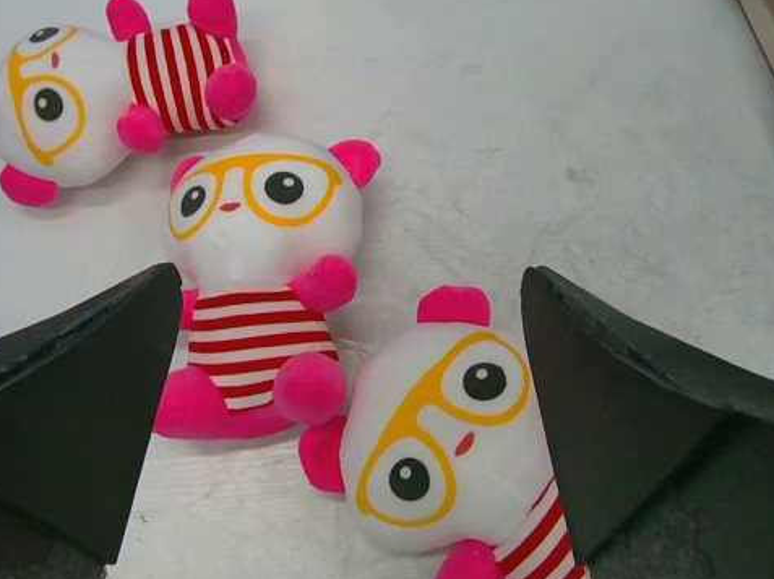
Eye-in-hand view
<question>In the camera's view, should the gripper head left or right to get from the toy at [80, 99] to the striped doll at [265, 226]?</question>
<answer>Right.</answer>
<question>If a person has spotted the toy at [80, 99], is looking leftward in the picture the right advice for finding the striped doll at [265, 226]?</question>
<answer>No.</answer>
